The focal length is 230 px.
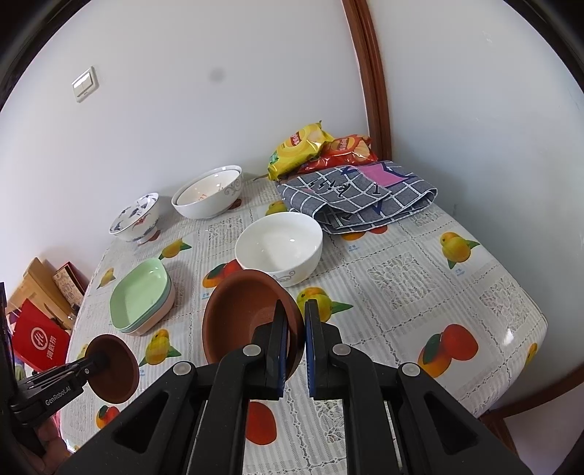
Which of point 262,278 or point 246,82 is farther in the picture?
point 246,82

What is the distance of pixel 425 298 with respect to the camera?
0.251 metres

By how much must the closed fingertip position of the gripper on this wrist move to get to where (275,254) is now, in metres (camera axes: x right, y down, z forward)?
(-0.035, -0.028, 0.221)

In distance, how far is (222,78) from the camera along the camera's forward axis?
0.449 m

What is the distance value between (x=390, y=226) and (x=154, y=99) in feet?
2.179

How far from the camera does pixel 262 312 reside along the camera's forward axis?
128 mm

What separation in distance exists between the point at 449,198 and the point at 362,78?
43.4 centimetres

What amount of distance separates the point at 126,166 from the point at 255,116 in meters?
0.416

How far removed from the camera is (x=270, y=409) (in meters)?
0.196

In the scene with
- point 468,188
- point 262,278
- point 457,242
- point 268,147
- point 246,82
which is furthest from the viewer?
point 268,147

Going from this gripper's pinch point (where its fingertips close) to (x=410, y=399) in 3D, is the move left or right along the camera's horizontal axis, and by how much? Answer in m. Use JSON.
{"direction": "right", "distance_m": 0.032}

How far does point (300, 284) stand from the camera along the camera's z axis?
31.7 cm

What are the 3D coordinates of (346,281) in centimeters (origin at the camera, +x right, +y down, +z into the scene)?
(6.9, 4.5, 30.3)

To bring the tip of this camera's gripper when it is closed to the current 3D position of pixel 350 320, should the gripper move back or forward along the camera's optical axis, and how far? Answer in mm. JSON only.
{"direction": "forward", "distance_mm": 128}

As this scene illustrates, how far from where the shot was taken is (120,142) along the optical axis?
452mm

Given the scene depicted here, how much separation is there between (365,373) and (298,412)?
183 millimetres

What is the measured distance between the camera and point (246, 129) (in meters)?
0.559

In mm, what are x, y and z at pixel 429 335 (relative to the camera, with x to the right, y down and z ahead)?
(154, 101, 216)

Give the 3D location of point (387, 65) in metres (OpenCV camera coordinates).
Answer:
(0.255, -0.516, 0.439)

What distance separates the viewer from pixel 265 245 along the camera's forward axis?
1.143ft

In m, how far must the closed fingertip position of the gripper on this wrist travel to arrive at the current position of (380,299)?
0.177

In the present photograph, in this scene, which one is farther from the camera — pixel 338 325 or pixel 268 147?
pixel 268 147

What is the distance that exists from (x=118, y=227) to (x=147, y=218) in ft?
0.487

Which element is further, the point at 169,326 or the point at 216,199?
the point at 216,199

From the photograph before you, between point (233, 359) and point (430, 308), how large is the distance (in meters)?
0.256

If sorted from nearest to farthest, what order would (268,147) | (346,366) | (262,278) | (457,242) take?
(346,366)
(262,278)
(457,242)
(268,147)

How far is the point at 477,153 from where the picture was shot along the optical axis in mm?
323
